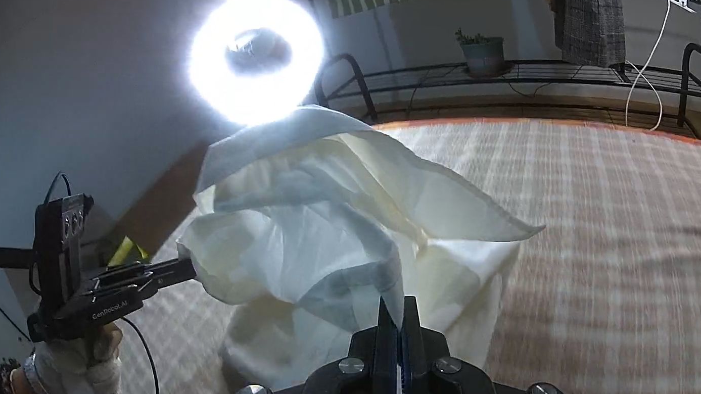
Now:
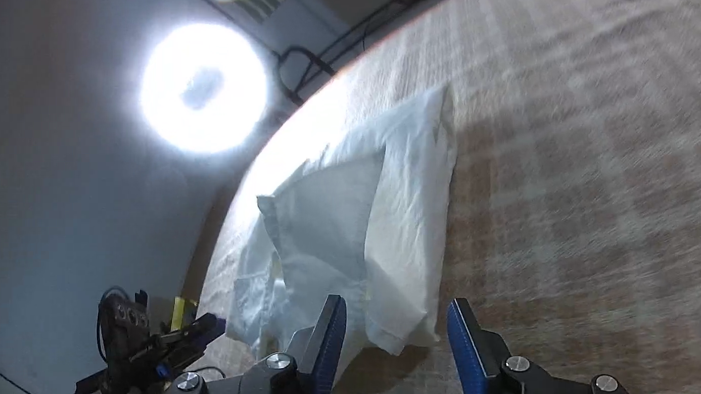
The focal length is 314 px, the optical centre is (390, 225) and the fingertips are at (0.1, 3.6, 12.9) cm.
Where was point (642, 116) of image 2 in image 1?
[647, 354]
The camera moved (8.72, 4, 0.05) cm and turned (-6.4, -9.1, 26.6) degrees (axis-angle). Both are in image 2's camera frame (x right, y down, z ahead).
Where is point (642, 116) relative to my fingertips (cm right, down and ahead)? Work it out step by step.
Match in image 1: (647, 354)
Lens distortion: too large to triangulate
Depth ≈ 12.6 cm
Right of the camera ≈ 14.2 cm
Down from the camera ≈ -6.1 cm
Offset = (right, down, depth) - fingertips = (14.2, -6.1, 12.6) - (0.1, 3.6, 12.9) = (14.1, -9.7, -0.3) cm
Between the fingers? no
